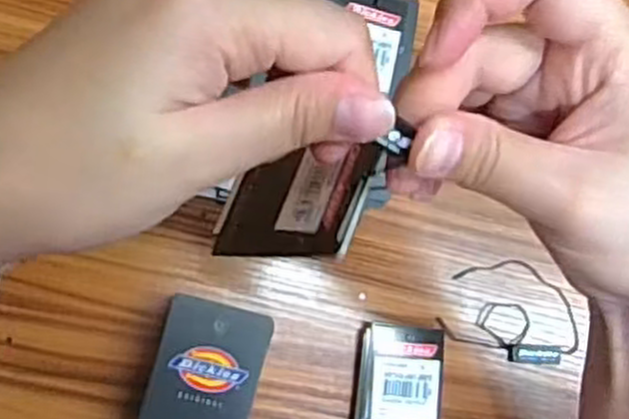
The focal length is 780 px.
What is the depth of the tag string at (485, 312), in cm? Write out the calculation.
Endpoints: (436, 320), (577, 320)
True size ≈ 7.6 cm
Apparent size = 577 - 436 = 141 px
Distance from the camera = focal length · true size / apparent size = 780 · 7.6 / 141 = 42.0 cm
